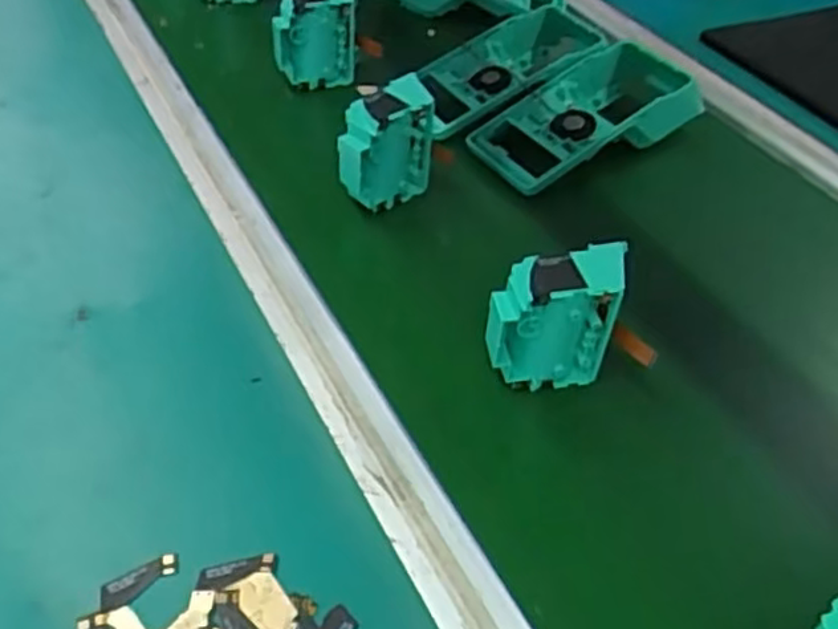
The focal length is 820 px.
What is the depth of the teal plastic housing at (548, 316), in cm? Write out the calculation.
Edges: (557, 255), (557, 388)
Actual size ≈ 7.4 cm
Size in pixels = 388 − 255 = 133 px
Depth = focal length × actual size / size in pixels = 820 × 7.4 / 133 = 45.6 cm
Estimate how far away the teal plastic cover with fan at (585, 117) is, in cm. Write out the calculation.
Edges: (501, 177), (674, 65)
Actual size ≈ 16.3 cm
Size in pixels = √((674 − 501)² + (177 − 65)²) = 206 px
Depth = focal length × actual size / size in pixels = 820 × 16.3 / 206 = 64.9 cm
